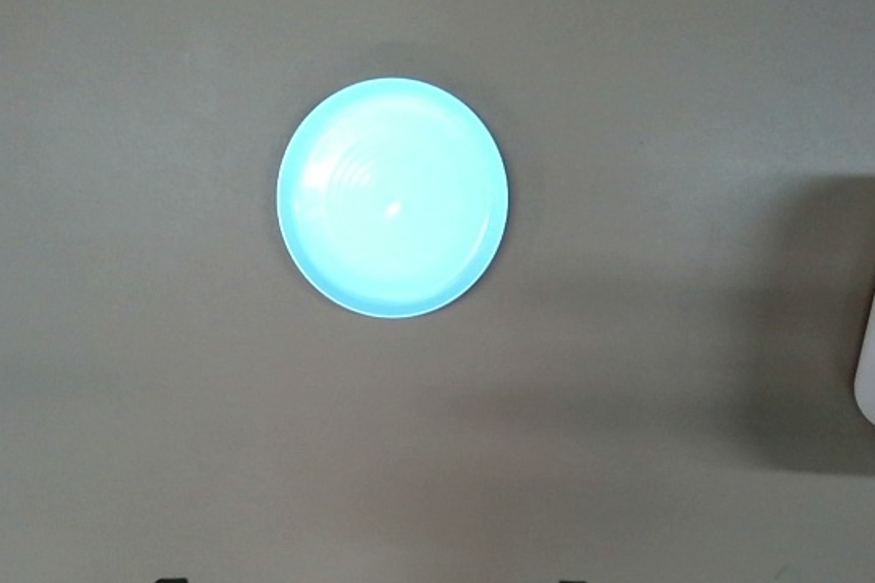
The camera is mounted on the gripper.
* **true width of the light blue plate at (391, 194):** 18.6cm
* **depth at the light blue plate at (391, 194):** 50.9cm
